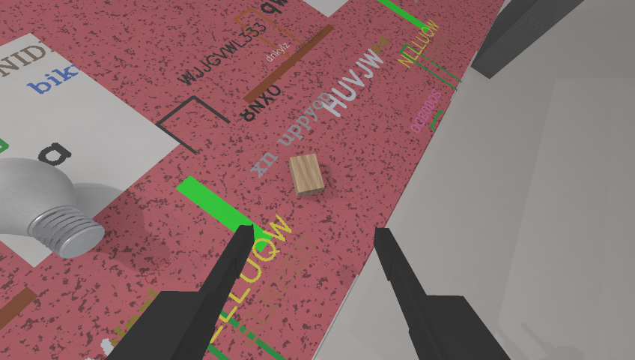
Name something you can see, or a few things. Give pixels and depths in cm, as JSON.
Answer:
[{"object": "block", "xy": [305, 175], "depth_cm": 20.8}, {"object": "bulb", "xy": [44, 208], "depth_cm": 14.1}]

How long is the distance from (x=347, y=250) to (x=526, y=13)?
1.689 metres

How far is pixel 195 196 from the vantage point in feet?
0.647

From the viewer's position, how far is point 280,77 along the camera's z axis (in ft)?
0.855

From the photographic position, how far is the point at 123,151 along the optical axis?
0.198m

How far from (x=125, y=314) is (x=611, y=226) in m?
2.065

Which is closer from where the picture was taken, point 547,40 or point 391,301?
point 391,301

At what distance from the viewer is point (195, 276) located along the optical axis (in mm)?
176

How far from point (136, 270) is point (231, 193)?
0.090m

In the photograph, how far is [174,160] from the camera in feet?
0.670

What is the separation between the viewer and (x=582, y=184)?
1.286 metres

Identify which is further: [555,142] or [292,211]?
[555,142]

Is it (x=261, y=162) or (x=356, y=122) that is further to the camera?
(x=356, y=122)

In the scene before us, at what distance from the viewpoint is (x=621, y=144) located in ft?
4.886

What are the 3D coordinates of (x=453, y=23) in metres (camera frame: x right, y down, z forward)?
(0.228, -0.262, 0.368)

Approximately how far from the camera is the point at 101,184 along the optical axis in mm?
186

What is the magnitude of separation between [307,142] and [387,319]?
87.0 cm

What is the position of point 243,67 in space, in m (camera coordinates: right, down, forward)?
(-0.086, -0.131, 0.255)
